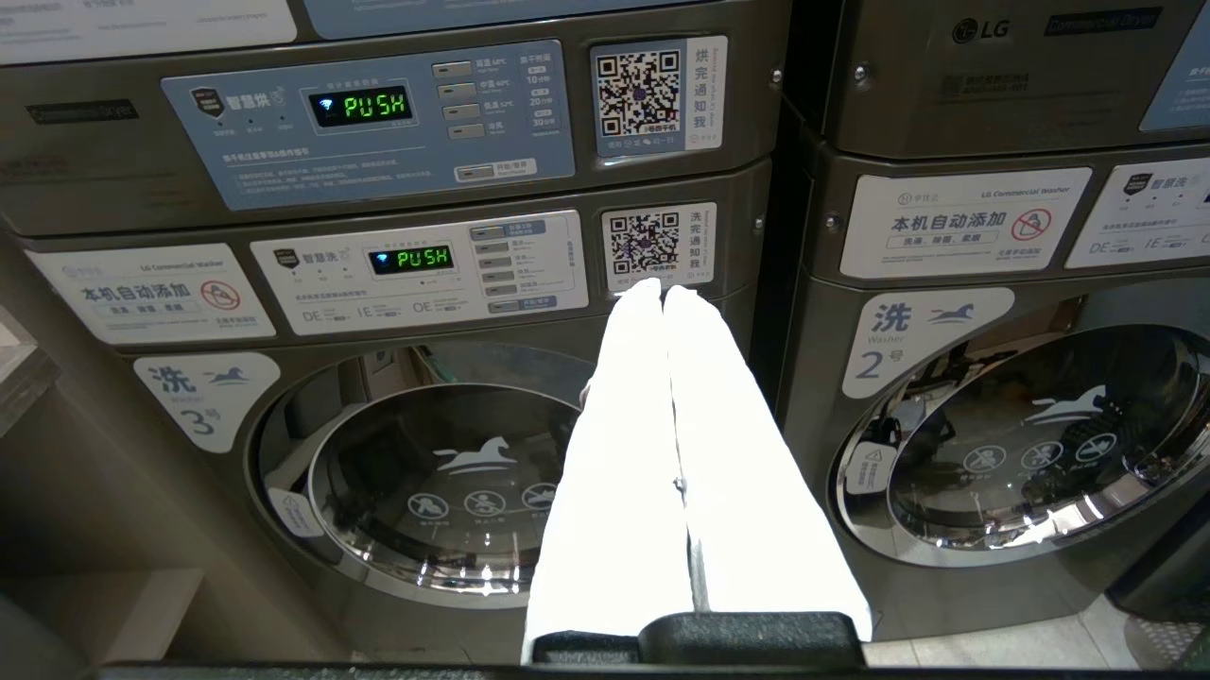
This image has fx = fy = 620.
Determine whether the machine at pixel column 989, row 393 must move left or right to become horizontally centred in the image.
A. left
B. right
A
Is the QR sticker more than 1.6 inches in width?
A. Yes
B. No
A
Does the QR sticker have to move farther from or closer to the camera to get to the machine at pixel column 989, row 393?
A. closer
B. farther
B
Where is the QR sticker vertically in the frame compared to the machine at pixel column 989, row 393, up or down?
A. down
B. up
B
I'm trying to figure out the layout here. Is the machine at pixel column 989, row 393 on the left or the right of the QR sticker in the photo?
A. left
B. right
B
